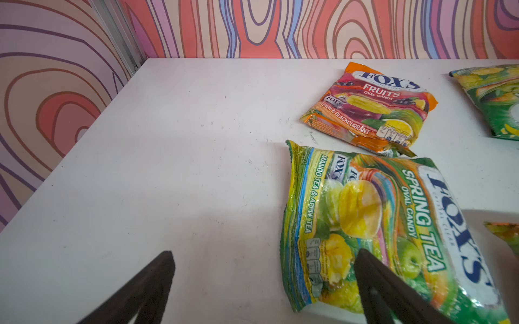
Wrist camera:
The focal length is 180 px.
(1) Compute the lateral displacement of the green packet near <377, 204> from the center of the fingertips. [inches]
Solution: Roughly 4 in to the right.
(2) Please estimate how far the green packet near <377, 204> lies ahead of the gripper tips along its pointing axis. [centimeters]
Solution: That'd be 5 cm.
